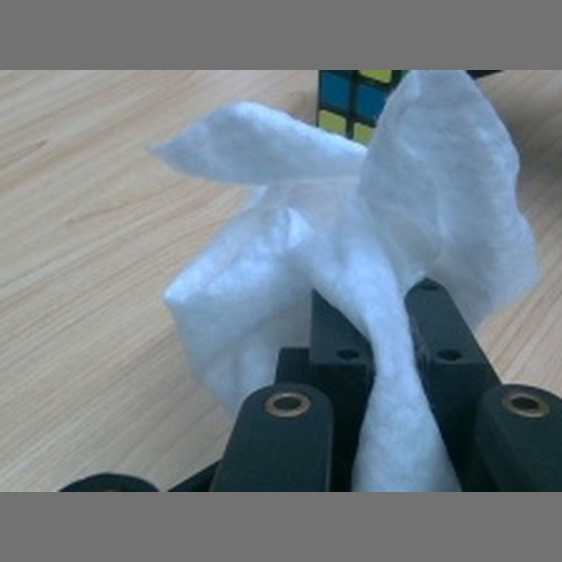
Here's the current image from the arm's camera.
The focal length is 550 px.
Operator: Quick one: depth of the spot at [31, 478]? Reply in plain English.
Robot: The camera is 16.1 cm from the spot at [31, 478].
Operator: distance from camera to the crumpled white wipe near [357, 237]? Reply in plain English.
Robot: Estimated at 10.5 cm.
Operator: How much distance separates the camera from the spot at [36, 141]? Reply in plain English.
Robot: That's 27.1 cm.
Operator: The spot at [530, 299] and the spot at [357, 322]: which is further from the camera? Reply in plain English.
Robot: the spot at [530, 299]
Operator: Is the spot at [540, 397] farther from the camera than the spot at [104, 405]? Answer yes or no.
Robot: no
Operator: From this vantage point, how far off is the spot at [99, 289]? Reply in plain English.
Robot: The spot at [99, 289] sits about 20.8 cm away.
